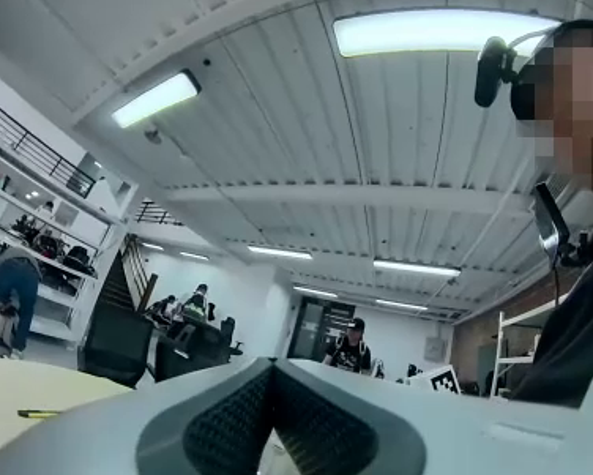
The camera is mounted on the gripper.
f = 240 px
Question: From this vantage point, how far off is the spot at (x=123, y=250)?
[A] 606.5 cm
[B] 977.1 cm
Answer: [A] 606.5 cm

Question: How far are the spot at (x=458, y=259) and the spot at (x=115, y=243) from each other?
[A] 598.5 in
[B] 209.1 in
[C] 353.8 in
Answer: [B] 209.1 in

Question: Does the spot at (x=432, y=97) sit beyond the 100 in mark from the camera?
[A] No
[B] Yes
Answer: [A] No

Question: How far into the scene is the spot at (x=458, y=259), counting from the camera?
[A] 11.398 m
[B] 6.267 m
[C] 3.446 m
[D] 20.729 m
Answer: [C] 3.446 m

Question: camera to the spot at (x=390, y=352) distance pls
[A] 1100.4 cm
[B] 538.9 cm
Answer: [B] 538.9 cm

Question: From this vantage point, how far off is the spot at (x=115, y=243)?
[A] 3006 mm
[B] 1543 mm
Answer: [A] 3006 mm

